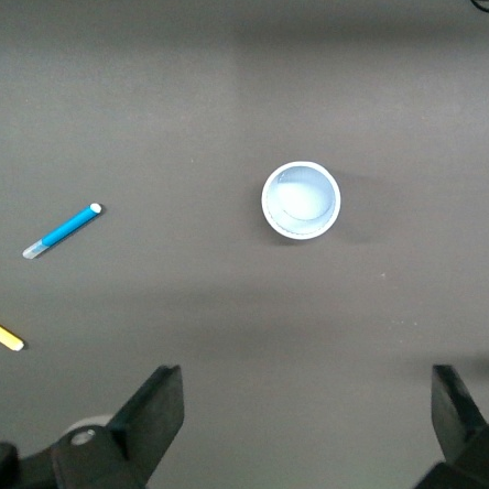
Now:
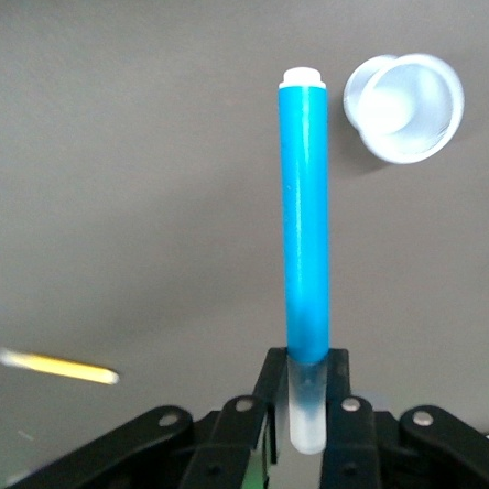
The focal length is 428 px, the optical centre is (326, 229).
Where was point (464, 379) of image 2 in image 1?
[324, 466]
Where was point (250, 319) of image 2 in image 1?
[152, 339]
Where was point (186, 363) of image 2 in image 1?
[87, 361]
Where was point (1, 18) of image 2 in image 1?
[60, 63]
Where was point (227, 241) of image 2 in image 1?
[155, 265]
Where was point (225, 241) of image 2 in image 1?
[154, 265]
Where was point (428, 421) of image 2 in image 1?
on the gripper
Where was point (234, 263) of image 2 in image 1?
[154, 285]
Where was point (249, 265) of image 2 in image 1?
[166, 291]
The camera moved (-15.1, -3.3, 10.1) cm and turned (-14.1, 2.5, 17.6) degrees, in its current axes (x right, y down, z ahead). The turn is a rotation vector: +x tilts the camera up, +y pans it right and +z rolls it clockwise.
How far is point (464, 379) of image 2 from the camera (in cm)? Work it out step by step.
In image 1: (324, 466)
Lens distortion: small
Without the rotation = (324, 466) rotated by (14.1, -2.5, -17.6) degrees = (356, 337)
Parallax in x = 356 − 464 = -108 px
Pixels from centre = 356 − 326 = 30 px
Depth = (focal length × move right − pixels from centre × move ahead) ÷ parallax = (428 × (-15.1) − 30 × 10.1) ÷ (-108) = (-6462.8 − 303) ÷ (-108) = -6765.8 ÷ (-108) = 62.6 cm
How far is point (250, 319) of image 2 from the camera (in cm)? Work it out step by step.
In image 1: (152, 339)
Lens distortion: small
Without the rotation = (152, 339) rotated by (14.1, -2.5, -17.6) degrees = (163, 282)
Parallax in x = 163 − 250 = -87 px
Pixels from centre = 163 − 326 = -163 px
Depth = (focal length × move right − pixels from centre × move ahead) ÷ parallax = (428 × (-15.1) − (-163) × 10.1) ÷ (-87) = (-6462.8 − (-1646.3)) ÷ (-87) = -4816.5 ÷ (-87) = 55.4 cm
